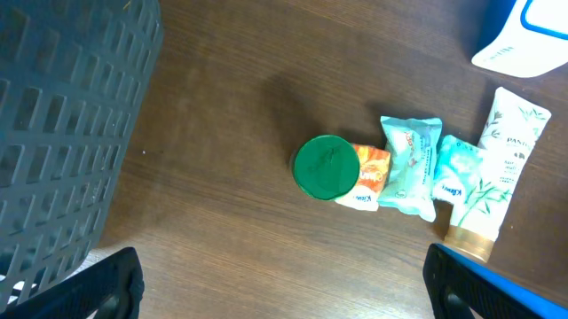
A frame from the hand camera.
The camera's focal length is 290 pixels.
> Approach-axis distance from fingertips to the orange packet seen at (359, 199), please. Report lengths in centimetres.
The orange packet seen at (359, 199): 21.7 cm.
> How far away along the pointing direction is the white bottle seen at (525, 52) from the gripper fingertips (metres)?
0.275 m ahead.
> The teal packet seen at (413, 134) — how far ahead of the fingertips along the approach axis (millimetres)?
246 mm or so.
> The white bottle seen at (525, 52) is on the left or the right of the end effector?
From what I can see, right.
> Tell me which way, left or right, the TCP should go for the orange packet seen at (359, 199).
Confirmed: right.
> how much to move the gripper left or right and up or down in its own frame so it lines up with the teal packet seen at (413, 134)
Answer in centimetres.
Aligning the claw with the teal packet seen at (413, 134) in the tool frame takes 15.1 cm to the right and 4.9 cm down.
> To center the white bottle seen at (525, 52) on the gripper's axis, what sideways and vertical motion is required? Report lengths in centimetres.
The sideways and vertical offset from the gripper's axis to the white bottle seen at (525, 52) is 27.4 cm to the right and 4.0 cm up.
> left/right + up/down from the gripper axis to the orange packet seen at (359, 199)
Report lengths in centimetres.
Shift 8.9 cm to the right and 12.1 cm down.
